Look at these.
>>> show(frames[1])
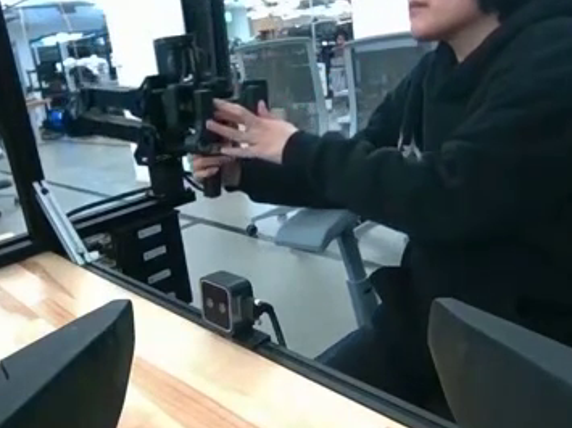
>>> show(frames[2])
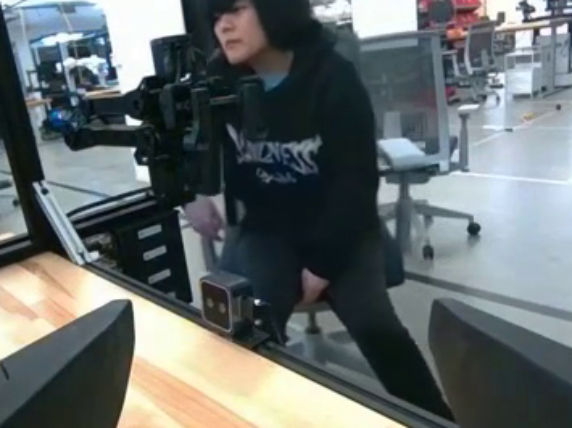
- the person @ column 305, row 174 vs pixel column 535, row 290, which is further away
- Pixel column 535, row 290
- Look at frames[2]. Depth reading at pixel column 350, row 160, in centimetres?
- Around 99.4 centimetres
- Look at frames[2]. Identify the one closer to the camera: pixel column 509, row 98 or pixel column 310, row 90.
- Pixel column 310, row 90
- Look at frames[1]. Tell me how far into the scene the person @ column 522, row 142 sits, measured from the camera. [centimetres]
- Around 58.2 centimetres
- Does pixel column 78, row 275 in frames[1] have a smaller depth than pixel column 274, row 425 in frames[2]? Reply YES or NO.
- NO
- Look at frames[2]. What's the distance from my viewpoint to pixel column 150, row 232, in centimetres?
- Around 87.3 centimetres
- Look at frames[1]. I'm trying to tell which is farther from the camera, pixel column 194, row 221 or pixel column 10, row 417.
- Pixel column 194, row 221
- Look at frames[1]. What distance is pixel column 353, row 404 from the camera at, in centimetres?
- Around 37.7 centimetres
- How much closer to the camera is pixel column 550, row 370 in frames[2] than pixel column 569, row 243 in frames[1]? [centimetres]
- 53.9 centimetres
